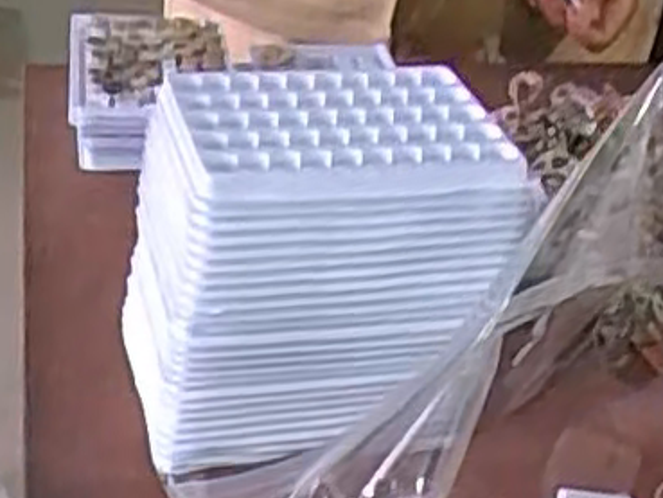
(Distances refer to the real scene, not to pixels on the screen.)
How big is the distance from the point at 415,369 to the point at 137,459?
118 millimetres

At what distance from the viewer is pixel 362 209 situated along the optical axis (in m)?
0.430

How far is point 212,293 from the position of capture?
435 millimetres

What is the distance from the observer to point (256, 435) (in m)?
0.479

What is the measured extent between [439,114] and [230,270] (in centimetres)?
11.1

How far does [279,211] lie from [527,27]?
25.76 inches

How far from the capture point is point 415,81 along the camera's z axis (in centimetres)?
50.2

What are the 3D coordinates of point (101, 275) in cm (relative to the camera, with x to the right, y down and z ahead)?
(-11.4, 1.3, 59.0)

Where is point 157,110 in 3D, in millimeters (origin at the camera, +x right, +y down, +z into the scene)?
(-69, -55, 474)

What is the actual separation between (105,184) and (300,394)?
0.856 ft

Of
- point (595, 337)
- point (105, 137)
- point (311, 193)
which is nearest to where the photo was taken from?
point (311, 193)

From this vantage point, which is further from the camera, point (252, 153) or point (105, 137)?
point (105, 137)

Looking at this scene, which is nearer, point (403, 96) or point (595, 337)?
point (403, 96)

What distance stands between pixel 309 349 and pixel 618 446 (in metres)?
0.119

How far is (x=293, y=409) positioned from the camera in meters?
0.476

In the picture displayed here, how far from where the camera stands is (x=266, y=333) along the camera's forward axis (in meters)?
0.450

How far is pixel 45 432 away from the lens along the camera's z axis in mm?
492

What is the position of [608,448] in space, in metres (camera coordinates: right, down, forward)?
(0.099, 0.071, 0.432)

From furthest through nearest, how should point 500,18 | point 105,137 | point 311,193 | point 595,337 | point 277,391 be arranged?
point 500,18, point 105,137, point 595,337, point 277,391, point 311,193

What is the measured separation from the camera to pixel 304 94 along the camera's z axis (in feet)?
1.563

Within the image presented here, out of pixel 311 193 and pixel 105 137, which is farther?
pixel 105 137

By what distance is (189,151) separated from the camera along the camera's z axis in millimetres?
421

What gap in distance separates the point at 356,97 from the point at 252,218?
8.7 centimetres
